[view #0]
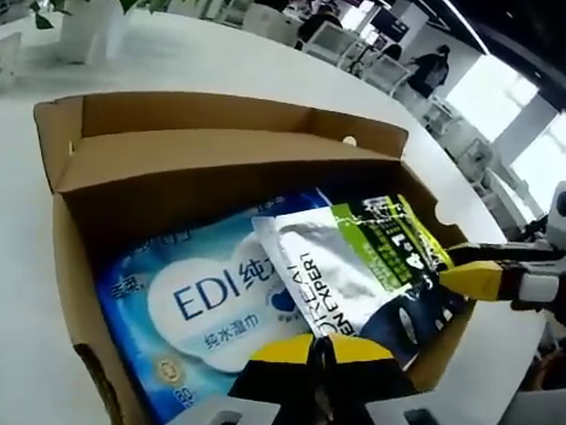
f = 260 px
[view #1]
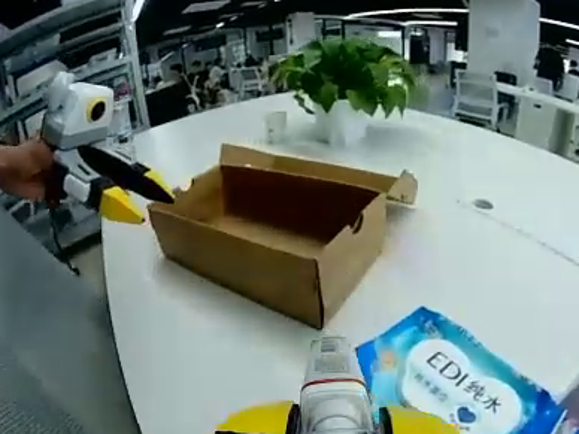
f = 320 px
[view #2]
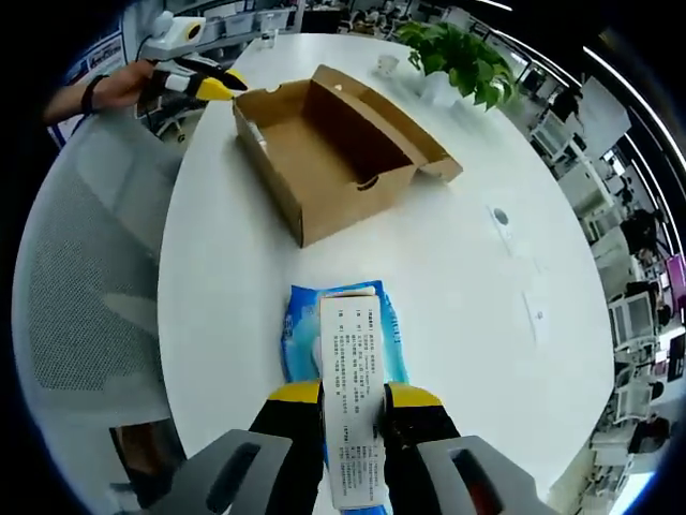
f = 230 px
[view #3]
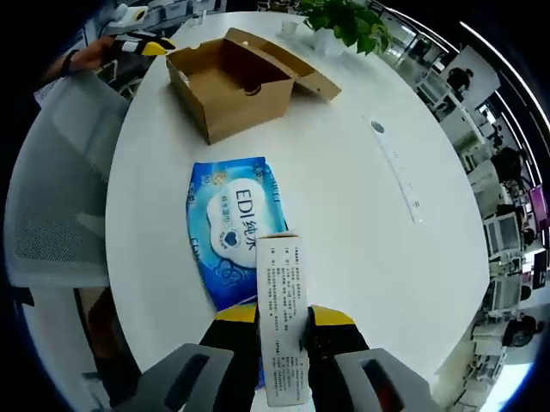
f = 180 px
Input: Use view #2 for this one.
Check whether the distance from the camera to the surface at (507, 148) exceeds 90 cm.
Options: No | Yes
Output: No
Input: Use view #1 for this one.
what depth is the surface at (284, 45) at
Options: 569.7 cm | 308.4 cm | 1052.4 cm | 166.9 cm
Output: 569.7 cm
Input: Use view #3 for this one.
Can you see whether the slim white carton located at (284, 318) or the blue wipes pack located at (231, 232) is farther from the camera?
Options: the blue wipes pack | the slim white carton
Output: the blue wipes pack
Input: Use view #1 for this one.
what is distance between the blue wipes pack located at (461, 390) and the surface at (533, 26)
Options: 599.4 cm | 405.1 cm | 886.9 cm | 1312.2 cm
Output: 599.4 cm
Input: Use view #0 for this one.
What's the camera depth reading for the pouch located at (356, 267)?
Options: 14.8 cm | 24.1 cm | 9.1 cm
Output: 14.8 cm
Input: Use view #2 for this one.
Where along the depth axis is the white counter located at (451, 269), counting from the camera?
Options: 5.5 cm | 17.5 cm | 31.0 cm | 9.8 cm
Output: 31.0 cm
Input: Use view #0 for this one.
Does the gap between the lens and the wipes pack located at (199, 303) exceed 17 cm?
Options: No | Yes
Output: No
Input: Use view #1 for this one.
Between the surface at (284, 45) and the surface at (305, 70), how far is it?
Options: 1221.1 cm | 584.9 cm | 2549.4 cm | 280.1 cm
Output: 584.9 cm
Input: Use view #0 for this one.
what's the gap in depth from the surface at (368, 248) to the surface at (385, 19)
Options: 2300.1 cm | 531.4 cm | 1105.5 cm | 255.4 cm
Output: 255.4 cm
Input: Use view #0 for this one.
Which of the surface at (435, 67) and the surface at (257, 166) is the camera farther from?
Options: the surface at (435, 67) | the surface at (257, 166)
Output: the surface at (435, 67)
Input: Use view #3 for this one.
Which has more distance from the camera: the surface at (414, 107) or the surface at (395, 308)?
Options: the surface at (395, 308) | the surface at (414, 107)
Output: the surface at (414, 107)
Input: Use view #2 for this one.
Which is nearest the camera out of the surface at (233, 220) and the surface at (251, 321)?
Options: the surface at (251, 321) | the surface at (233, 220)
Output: the surface at (251, 321)
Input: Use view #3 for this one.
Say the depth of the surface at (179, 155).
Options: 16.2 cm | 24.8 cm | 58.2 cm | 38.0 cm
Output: 24.8 cm
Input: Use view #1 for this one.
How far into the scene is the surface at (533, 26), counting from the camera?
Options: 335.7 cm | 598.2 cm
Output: 335.7 cm
